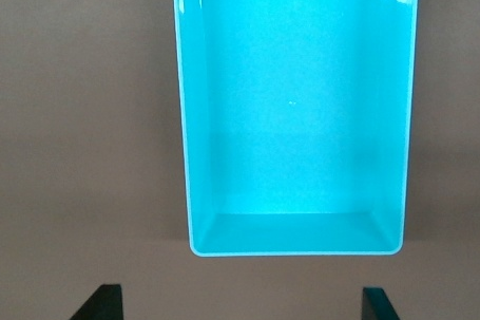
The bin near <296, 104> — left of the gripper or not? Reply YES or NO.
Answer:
NO
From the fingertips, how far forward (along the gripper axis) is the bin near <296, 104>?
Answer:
326 mm
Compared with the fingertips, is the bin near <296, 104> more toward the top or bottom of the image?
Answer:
top
